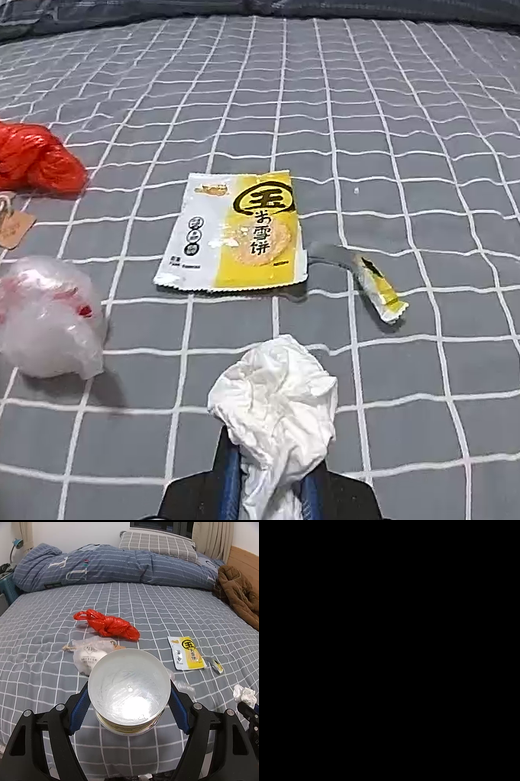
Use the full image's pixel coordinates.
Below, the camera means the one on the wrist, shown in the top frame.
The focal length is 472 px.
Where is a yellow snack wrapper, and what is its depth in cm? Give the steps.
Position in the image: (243, 231)
Edge pixels: (170, 234), (301, 231)
Span in the image = √((301 - 170)² + (234 - 231)²) = 131 px
Actual span ≈ 8.4 cm
Distance from the camera = focal length · actual span / span in the image = 472 · 8.4 / 131 = 30.3 cm
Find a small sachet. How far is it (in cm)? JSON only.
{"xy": [373, 285], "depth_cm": 25.3}
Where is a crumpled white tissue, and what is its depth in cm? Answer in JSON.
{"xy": [278, 422], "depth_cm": 10.1}
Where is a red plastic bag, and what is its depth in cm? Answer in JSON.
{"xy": [11, 151], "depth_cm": 30.7}
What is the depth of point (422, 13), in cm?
64.9
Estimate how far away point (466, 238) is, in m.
0.30
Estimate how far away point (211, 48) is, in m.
0.57
